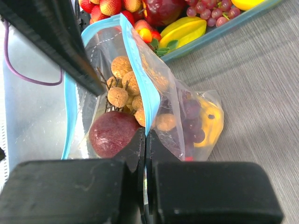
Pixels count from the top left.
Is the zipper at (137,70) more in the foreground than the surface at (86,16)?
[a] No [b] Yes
b
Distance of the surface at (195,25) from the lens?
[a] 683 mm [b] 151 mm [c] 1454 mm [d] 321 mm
d
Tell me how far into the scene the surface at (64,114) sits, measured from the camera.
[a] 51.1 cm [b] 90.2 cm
a
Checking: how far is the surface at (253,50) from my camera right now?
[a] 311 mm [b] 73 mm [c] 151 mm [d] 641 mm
a
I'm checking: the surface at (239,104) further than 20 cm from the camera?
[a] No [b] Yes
b
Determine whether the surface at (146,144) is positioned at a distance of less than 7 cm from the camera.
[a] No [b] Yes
a
